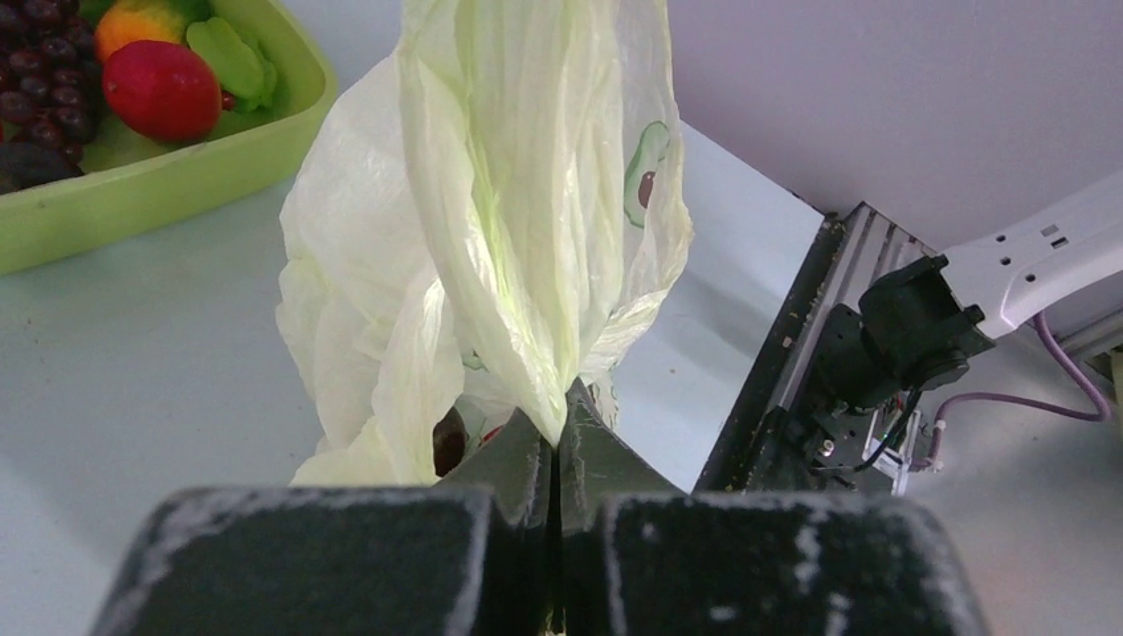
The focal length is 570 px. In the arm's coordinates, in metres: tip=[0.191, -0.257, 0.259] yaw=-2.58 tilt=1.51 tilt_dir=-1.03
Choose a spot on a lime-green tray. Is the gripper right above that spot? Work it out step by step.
Lime-green tray: at (150, 184)
Going straight down, the gripper lands at: (444, 587)
Offset right in the picture ≈ -0.226 m
Offset up in the picture ≈ 0.214 m
Picture right, in the arm's axes = (cos(yaw), sin(yaw)) = (cos(-2.58), sin(-2.58)) = (-0.846, -0.533)
Picture up, in the arm's axes = (-sin(yaw), cos(yaw)) = (0.533, -0.846)
Move = offset right × picture right + offset up × picture up = -0.226 × (-0.846, -0.533) + 0.214 × (0.533, -0.846) = (0.305, -0.061) m
Goal = tip + move = (0.191, -0.257) + (0.305, -0.061) = (0.496, -0.318) m
Length of the move = √(0.305² + (-0.061)²) = 0.311 m
Lined up (within 0.02 m)? 0.311 ≥ 0.02, so no
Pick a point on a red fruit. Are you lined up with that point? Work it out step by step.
Red fruit: at (162, 89)
Going straight down, the gripper lands at: (444, 587)
Offset right in the picture ≈ -0.253 m
Offset up in the picture ≈ 0.307 m
Picture right, in the arm's axes = (cos(yaw), sin(yaw)) = (cos(-2.58), sin(-2.58)) = (-0.846, -0.533)
Picture up, in the arm's axes = (-sin(yaw), cos(yaw)) = (0.533, -0.846)
Move = offset right × picture right + offset up × picture up = -0.253 × (-0.846, -0.533) + 0.307 × (0.533, -0.846) = (0.378, -0.125) m
Goal = tip + move = (0.191, -0.257) + (0.378, -0.125) = (0.569, -0.382) m
Length of the move = √(0.378² + (-0.125)²) = 0.398 m
Lined up (within 0.02 m)? 0.398 ≥ 0.02, so no
